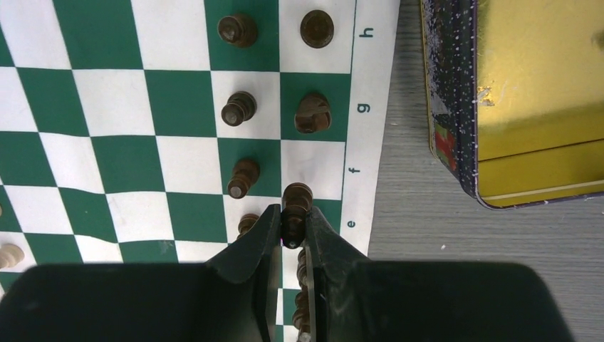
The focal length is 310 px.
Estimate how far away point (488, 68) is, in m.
0.15
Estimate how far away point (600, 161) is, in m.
0.15
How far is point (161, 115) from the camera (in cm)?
17.4
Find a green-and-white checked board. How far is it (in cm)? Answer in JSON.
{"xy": [122, 73], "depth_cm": 16.6}
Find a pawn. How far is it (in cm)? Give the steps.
Pixel: (246, 170)
Edge pixels: (232, 174), (253, 184)
Apparent span = sqrt((253 - 232)**2 + (184 - 174)**2) = 23 px
Physical span ~ 1.2 cm
Distance = focal length * physical span / apparent span = 310 * 1.2 / 23 = 16.2 cm
